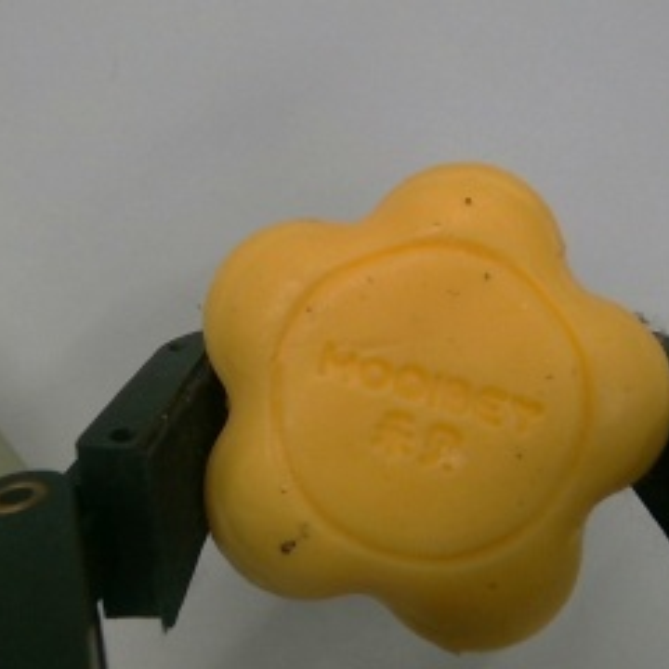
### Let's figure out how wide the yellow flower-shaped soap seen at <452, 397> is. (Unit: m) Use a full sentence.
Side to side, the width of the yellow flower-shaped soap seen at <452, 397> is about 0.054 m.

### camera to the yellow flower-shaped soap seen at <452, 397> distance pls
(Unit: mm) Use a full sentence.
The yellow flower-shaped soap seen at <452, 397> is at a depth of 68 mm.

